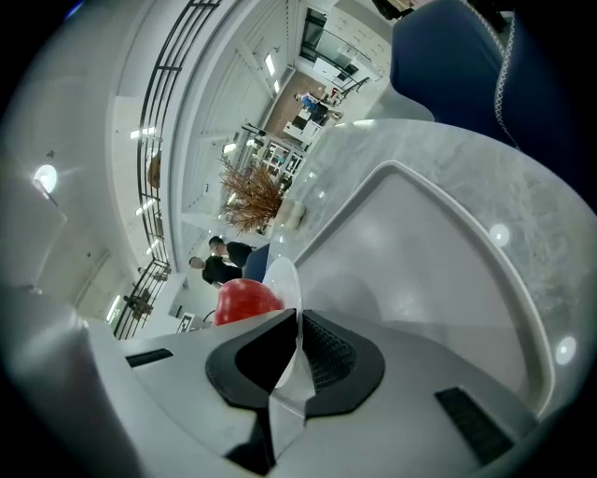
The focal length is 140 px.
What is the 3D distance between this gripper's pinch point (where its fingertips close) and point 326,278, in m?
0.122

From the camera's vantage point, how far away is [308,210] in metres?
0.419

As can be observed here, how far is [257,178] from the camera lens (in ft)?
1.177

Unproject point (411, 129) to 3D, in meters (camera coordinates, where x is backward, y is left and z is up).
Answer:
(-0.145, -0.171, 0.171)

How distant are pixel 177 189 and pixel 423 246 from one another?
326.8 cm

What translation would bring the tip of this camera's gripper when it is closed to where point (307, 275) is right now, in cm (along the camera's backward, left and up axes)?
(-16.5, -2.3, -1.4)

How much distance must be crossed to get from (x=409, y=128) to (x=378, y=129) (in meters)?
0.090

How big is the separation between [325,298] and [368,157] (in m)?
0.263

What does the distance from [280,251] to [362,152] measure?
1.413ft

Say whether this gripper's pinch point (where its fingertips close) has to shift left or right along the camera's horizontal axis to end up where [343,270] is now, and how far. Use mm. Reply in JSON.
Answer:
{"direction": "right", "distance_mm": 69}

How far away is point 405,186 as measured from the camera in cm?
13.3

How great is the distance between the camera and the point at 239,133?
1760mm

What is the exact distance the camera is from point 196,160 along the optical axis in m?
2.458

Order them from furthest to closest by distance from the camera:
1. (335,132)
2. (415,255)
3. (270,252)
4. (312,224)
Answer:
(270,252) > (335,132) > (312,224) > (415,255)

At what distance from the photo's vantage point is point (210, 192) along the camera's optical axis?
7.275 feet

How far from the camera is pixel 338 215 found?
8.63 inches

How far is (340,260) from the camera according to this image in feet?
0.663

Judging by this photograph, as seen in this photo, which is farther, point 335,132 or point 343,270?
point 335,132

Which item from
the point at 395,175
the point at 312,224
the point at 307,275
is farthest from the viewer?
the point at 312,224

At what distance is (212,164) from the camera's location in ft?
10.687

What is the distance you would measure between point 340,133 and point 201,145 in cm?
340.9

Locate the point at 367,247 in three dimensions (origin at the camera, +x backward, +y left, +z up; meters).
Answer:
(-0.166, -0.085, -0.008)

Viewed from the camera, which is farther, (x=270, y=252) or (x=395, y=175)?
(x=270, y=252)

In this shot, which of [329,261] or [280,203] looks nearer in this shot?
[329,261]

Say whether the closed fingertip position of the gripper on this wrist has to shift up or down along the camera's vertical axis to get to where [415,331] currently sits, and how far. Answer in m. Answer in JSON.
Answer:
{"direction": "down", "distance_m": 0.021}

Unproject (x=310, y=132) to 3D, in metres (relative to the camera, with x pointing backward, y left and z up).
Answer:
(-3.886, -0.351, 3.556)

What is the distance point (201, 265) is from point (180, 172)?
1692 millimetres
